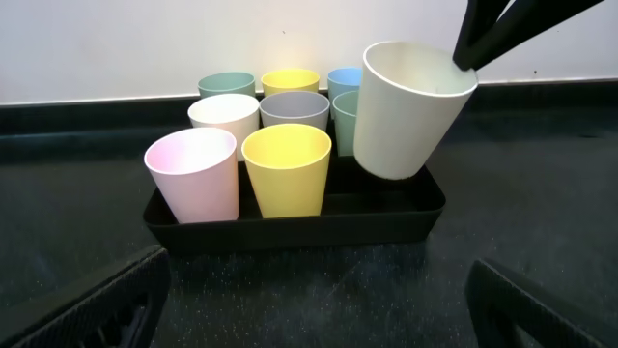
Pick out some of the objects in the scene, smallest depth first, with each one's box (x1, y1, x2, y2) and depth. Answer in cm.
1. pink cup: [144, 128, 239, 223], 24.4 cm
2. yellow cup: [242, 124, 332, 218], 30.9 cm
3. black tray: [143, 157, 445, 256], 33.3 cm
4. gray cup: [260, 91, 330, 130], 37.1 cm
5. green cup: [333, 91, 358, 156], 37.6 cm
6. blue cup: [327, 67, 362, 119], 43.1 cm
7. yellow cup: [262, 69, 320, 97], 44.4 cm
8. green cup: [198, 72, 256, 99], 45.5 cm

